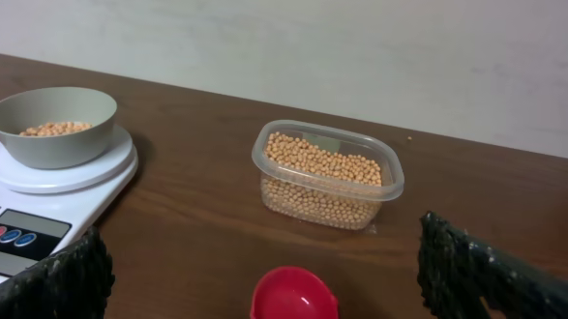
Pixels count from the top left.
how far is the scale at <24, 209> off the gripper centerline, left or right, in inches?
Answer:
Roughly 8.4 inches left.
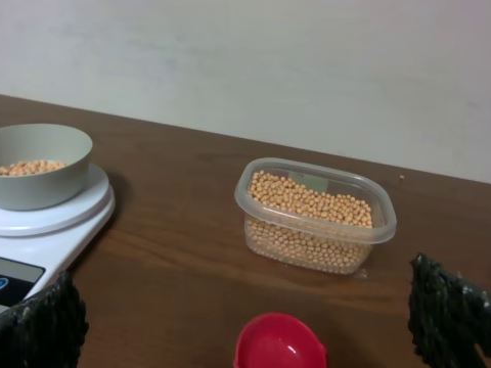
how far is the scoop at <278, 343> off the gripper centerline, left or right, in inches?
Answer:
Roughly 1.3 inches right.
